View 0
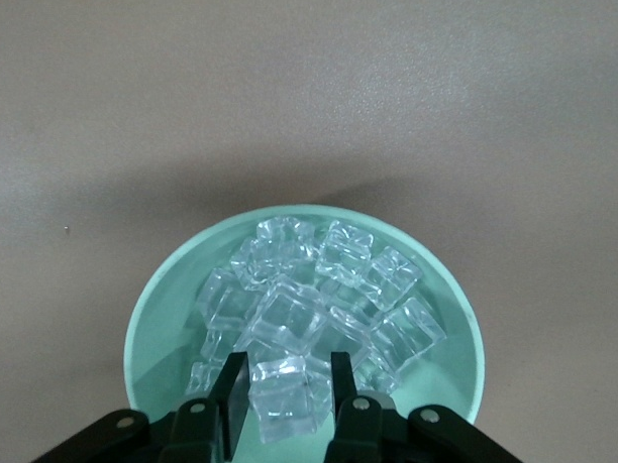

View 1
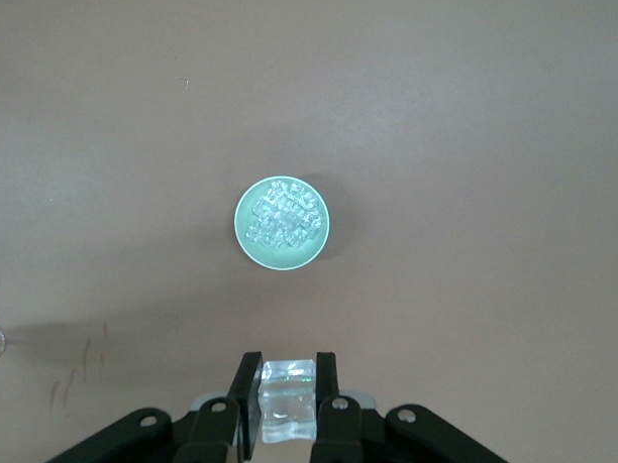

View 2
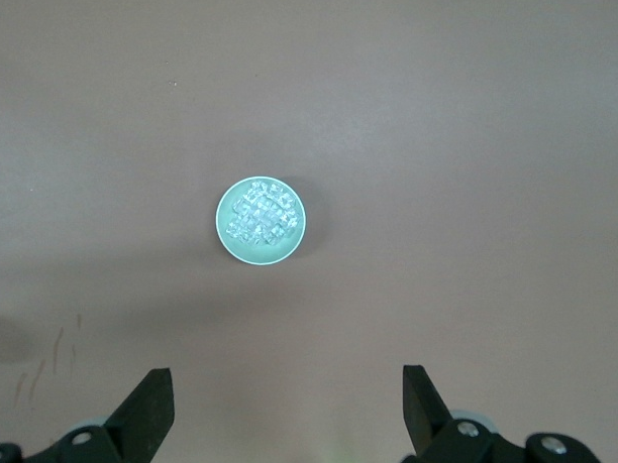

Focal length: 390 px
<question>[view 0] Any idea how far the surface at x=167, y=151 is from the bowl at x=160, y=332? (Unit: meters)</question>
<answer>around 0.082 m</answer>
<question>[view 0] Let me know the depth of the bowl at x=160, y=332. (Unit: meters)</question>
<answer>around 0.161 m</answer>
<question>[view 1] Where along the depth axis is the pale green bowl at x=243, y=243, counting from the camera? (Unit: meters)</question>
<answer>around 0.566 m</answer>
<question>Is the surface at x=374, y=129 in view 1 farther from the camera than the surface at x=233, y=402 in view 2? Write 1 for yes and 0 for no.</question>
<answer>0</answer>
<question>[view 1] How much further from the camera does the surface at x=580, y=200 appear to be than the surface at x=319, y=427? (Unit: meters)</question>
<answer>around 0.473 m</answer>
